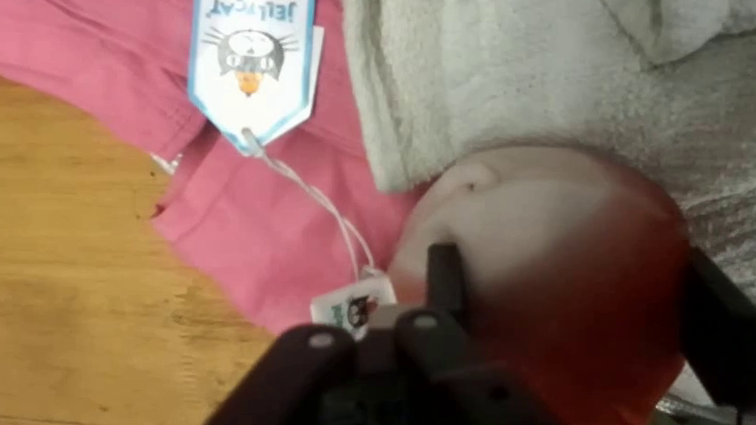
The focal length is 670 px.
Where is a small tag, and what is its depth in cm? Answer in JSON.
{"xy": [257, 40], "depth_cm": 17.8}
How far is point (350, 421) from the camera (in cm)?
11.4
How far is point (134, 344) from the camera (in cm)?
28.9
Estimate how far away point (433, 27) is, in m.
0.17
